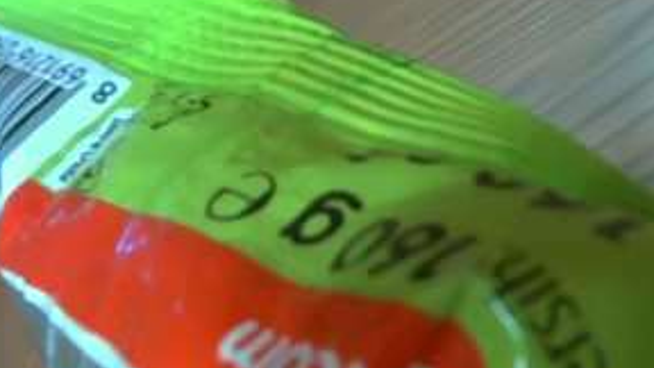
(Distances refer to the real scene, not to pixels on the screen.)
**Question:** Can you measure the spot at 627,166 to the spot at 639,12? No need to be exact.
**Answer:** 6cm

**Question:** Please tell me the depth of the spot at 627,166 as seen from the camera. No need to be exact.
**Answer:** 26cm

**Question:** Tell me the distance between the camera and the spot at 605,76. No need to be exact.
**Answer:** 27cm

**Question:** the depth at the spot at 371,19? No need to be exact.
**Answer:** 32cm

